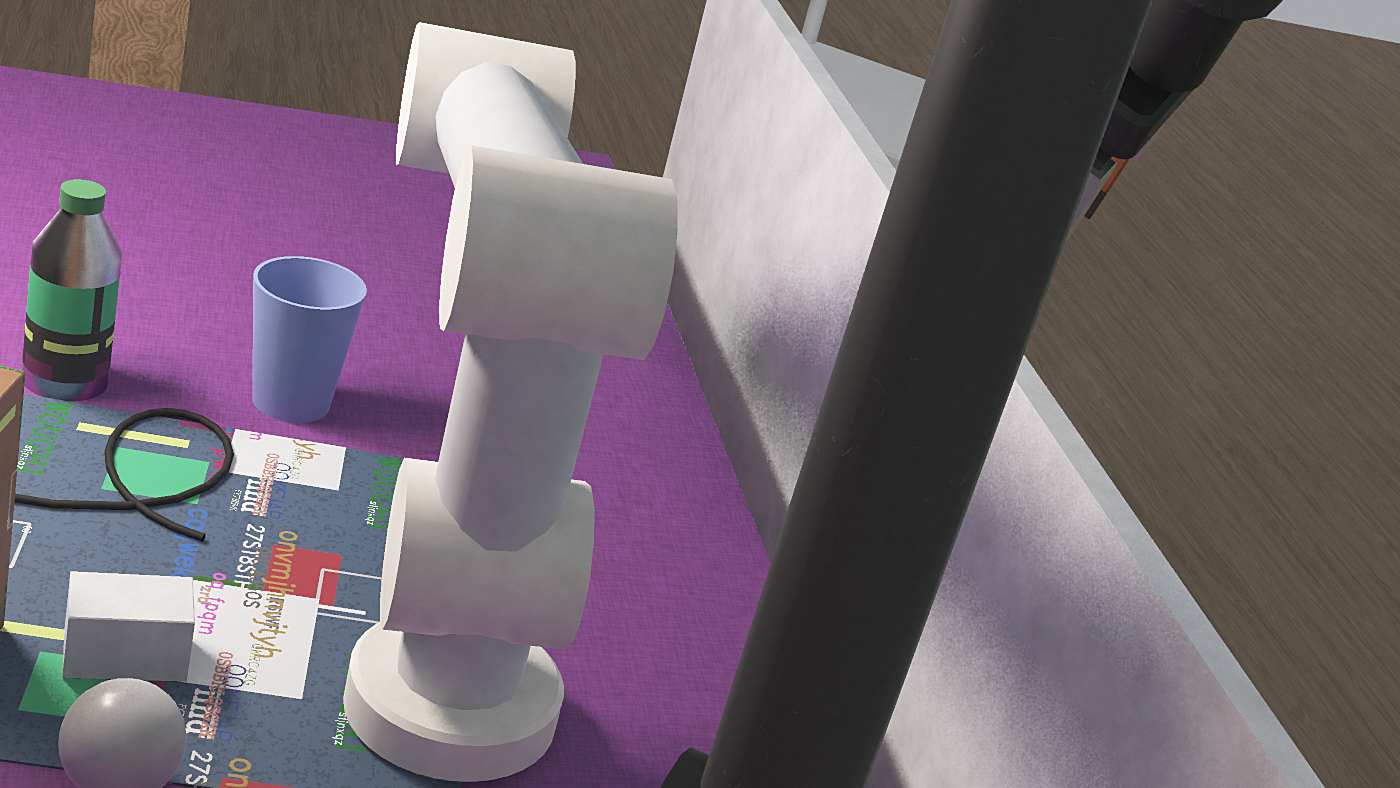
Question: Give me the range from the camera to the cup at (301, 334). Give it in m. Leave out the unit.
Answer: 1.390

Question: Tell me the distance from the viewpoint to the block at (128, 627). Give it in m. Leave out the unit.
Answer: 1.120

Question: In the actual world, the cup at (301, 334) is how far from the ball at (122, 736) (m)? Leave out the unit.
Answer: 0.438

Question: Depth-wise, which is further back, the spot at (526, 665) or the ball at (122, 736)?
Answer: spot at (526, 665)

Question: Find the distance between the block at (128, 627) and the spot at (90, 714). Give it in m. Leave out the unit.
Answer: 0.107

Question: Is the separation between the spot at (66, 597) and the camera under 1.8 m?
Answer: Yes

Question: The spot at (1223, 188) to the spot at (72, 127), how far (m)? Leave out the unit.
Answer: 3.421

